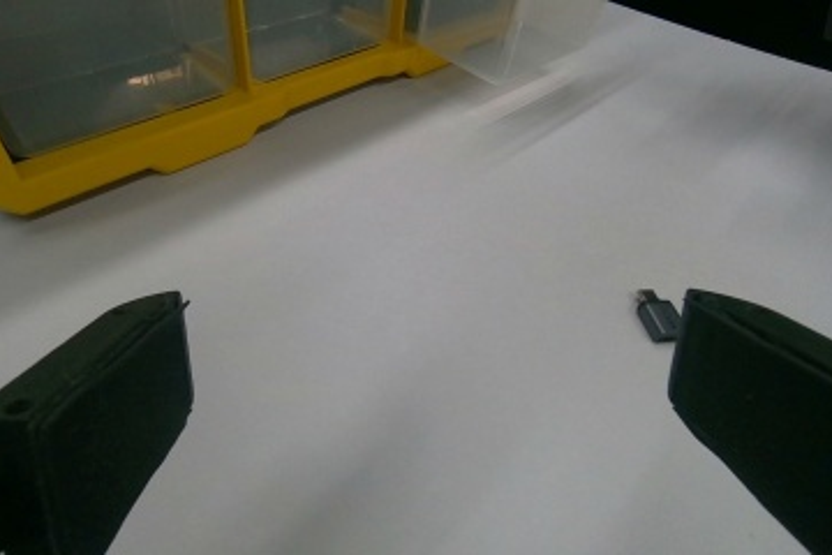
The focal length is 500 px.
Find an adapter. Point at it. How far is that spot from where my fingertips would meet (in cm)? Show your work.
Where the fingertips would meet: at (419, 310), depth ≈ 11.4 cm
Adapter: at (657, 315), depth ≈ 21.1 cm
Forward = object depth − fingertip depth = 21.1 − 11.4 = 9.7 cm
Right of the fingertips ≈ 10.9 cm
Down from the fingertips ≈ 0.9 cm
Straight-line distance = √(forward² + right² + down²) = √(9.7² + 10.9² + 0.9²) = 14.6 cm
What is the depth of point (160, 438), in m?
0.078
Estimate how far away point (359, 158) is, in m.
0.284
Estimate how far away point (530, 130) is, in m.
0.321
